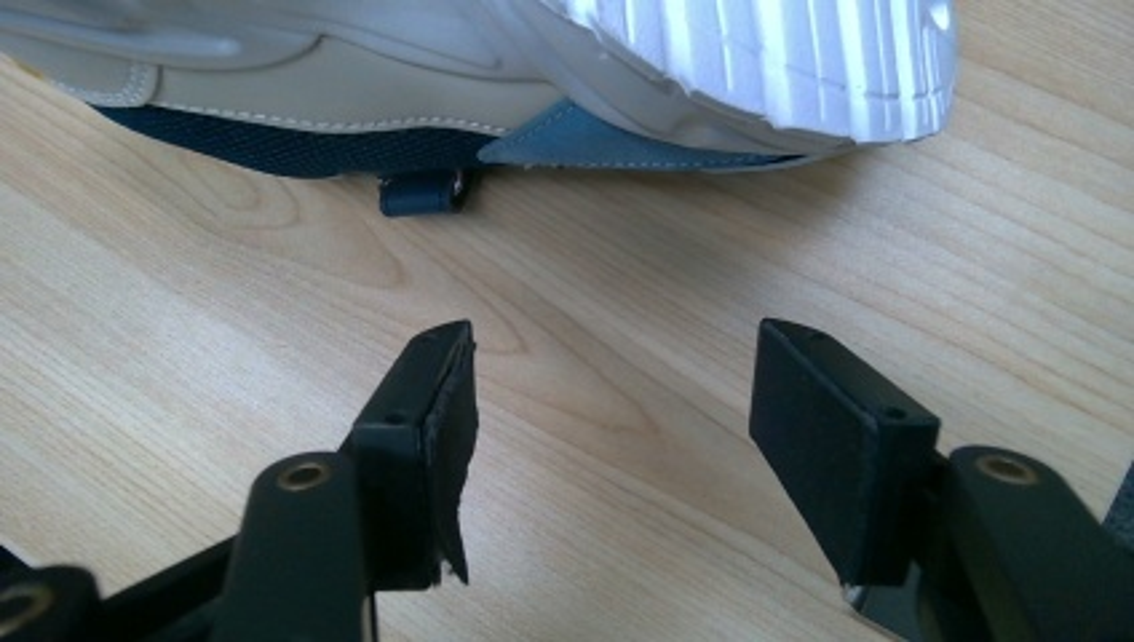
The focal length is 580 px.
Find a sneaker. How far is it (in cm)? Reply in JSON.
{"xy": [402, 89], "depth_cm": 10.7}
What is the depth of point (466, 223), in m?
0.161
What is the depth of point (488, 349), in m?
0.156
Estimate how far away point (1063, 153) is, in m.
0.152
